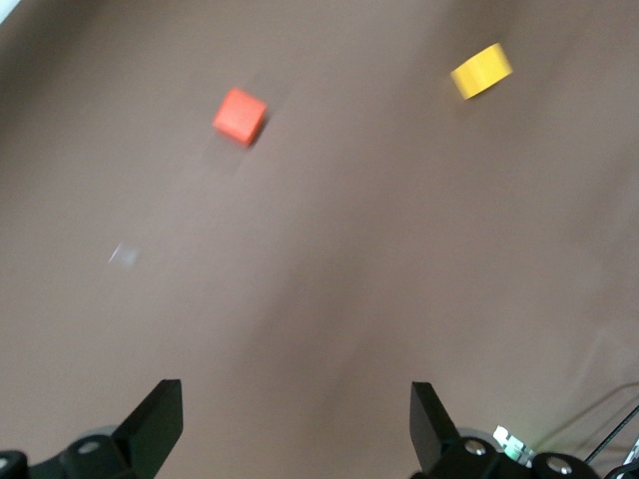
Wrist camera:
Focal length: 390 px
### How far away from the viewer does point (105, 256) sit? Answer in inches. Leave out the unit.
20.6

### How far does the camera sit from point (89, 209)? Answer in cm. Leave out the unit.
51.7

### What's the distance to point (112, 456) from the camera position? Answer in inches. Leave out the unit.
4.0

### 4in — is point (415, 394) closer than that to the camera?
No.

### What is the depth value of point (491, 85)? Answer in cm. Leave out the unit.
61.7

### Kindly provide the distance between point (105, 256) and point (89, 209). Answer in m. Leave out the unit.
0.068

